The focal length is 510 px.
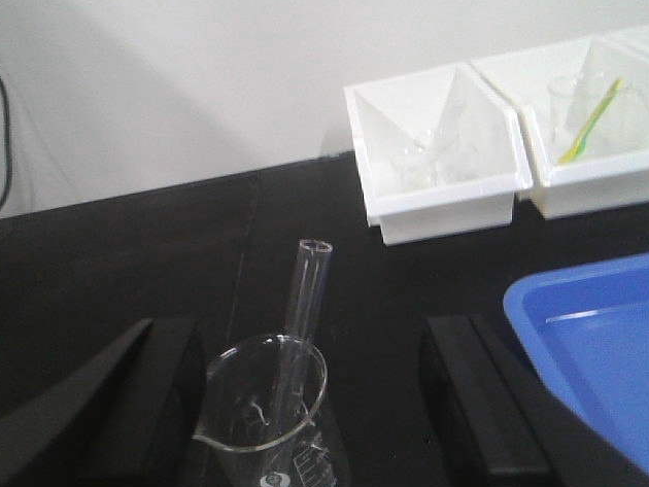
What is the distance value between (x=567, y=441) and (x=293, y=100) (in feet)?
2.24

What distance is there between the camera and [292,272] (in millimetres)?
532

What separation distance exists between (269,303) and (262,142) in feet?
1.08

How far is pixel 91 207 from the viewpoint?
77.4cm

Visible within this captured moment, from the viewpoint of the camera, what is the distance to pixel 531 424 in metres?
0.08

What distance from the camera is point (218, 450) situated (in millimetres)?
260

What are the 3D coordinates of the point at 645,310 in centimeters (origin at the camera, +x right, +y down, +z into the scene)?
(24.1, 5.0, 39.4)

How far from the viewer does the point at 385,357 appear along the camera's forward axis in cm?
41.1

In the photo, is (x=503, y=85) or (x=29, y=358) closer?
(x=29, y=358)

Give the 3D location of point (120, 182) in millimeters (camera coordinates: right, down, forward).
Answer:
(-318, -94, 782)

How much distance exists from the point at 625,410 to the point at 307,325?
8.36 inches

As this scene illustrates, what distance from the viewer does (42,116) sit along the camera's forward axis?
721 mm

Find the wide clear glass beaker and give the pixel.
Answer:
[269, 436]

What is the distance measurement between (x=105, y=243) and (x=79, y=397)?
64.0 centimetres

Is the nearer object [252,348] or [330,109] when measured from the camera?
[252,348]

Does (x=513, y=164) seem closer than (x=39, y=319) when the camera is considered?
Yes

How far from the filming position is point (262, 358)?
313 mm

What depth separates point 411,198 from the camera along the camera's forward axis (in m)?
0.48
